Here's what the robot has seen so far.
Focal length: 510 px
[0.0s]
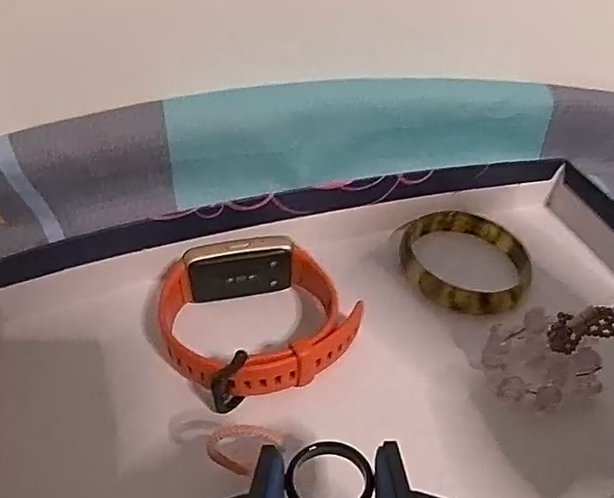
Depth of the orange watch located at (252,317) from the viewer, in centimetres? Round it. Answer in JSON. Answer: {"estimate_cm": 20}
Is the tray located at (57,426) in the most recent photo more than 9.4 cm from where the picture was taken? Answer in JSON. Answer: {"estimate": true}
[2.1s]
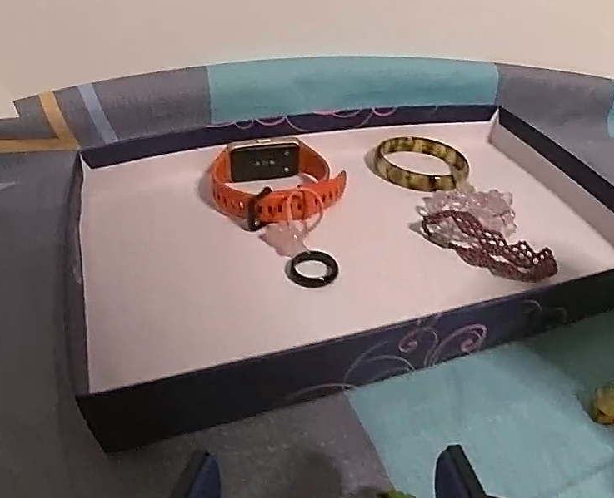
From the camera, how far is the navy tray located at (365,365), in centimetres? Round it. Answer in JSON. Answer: {"estimate_cm": 18}
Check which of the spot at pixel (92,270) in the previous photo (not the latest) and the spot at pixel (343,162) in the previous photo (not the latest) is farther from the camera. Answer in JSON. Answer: {"estimate": "spot at pixel (343,162) in the previous photo (not the latest)"}
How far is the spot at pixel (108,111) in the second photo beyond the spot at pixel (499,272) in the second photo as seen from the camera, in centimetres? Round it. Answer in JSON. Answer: {"estimate_cm": 10}
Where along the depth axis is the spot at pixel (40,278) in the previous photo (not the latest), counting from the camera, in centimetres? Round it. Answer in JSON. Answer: {"estimate_cm": 19}
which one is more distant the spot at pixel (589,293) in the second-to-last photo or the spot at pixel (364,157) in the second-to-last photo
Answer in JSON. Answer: {"estimate": "spot at pixel (364,157) in the second-to-last photo"}
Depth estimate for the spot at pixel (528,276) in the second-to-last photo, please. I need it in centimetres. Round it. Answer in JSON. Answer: {"estimate_cm": 21}
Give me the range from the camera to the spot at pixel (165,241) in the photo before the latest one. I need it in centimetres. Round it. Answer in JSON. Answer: {"estimate_cm": 20}
